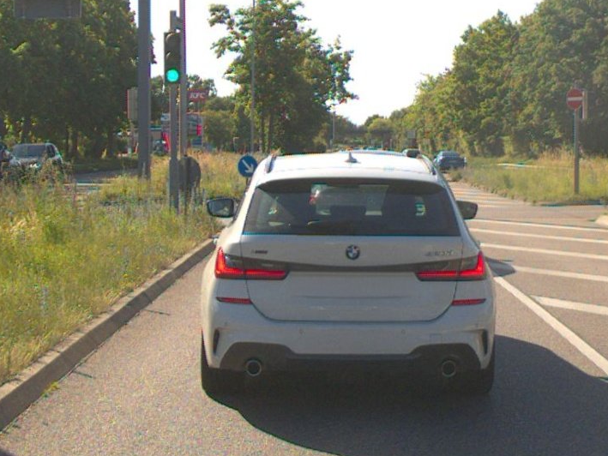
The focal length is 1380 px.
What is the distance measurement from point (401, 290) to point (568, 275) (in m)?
9.45

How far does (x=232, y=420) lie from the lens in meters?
7.89

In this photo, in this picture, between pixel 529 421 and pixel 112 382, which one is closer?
pixel 529 421

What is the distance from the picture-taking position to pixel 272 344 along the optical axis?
25.0 ft

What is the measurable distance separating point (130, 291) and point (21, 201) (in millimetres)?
6168

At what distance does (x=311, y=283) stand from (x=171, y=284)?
307 inches

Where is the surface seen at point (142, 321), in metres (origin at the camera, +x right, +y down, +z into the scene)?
(-1.39, 0.77, 12.15)

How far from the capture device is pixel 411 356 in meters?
7.62

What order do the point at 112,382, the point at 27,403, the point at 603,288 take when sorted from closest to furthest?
the point at 27,403
the point at 112,382
the point at 603,288

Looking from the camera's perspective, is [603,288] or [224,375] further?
[603,288]

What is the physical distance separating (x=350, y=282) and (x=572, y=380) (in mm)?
2248

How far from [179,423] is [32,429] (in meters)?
0.80

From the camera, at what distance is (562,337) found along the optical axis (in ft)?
36.7

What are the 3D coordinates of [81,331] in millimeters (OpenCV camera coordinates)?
(-1704, 752, 10779)

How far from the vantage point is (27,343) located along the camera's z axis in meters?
9.58

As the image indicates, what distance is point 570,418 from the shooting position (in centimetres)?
788

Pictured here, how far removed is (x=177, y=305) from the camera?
13.3 meters

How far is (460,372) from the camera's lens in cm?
781

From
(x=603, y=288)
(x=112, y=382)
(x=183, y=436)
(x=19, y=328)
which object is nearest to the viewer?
(x=183, y=436)

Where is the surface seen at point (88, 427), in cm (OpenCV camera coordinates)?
(-117, 103, 770)

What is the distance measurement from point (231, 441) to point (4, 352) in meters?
2.10

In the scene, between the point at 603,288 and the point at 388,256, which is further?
the point at 603,288

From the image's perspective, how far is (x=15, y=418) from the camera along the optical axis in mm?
7788
